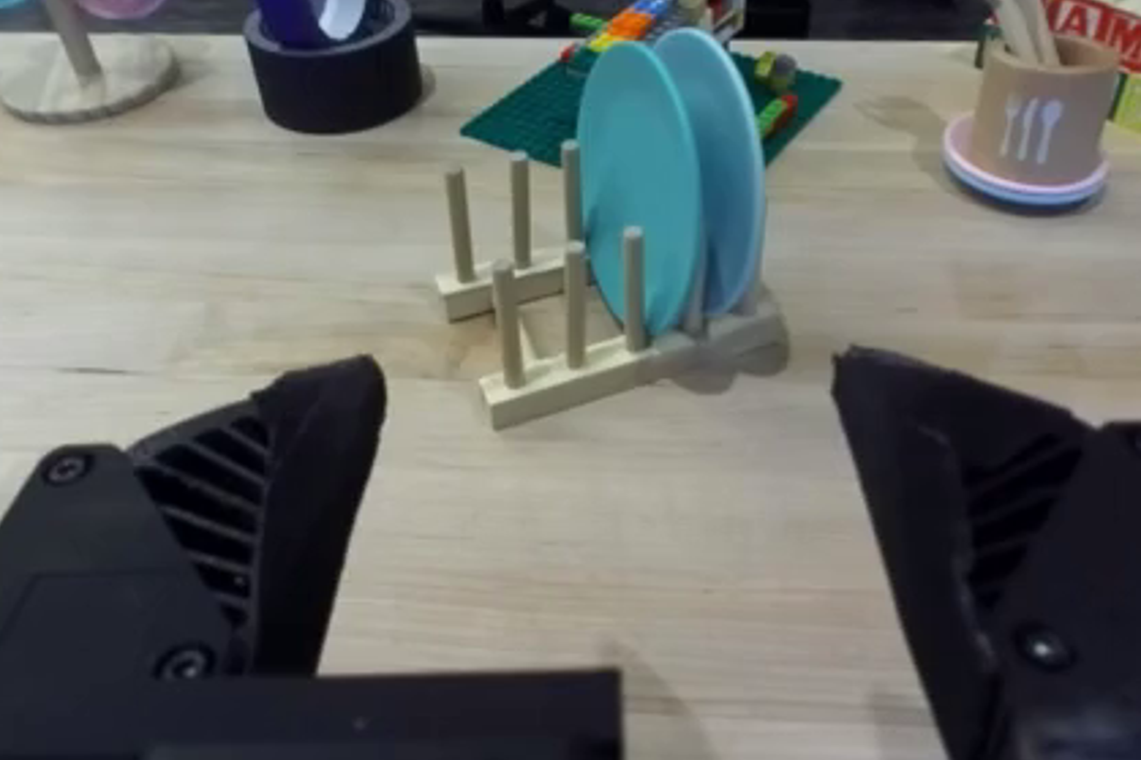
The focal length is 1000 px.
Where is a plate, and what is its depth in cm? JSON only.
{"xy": [635, 137], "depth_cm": 37.8}
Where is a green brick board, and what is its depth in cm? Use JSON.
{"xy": [526, 121], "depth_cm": 55.8}
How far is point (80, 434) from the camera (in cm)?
38.6
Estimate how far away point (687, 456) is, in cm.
37.2
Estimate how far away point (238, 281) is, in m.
0.457
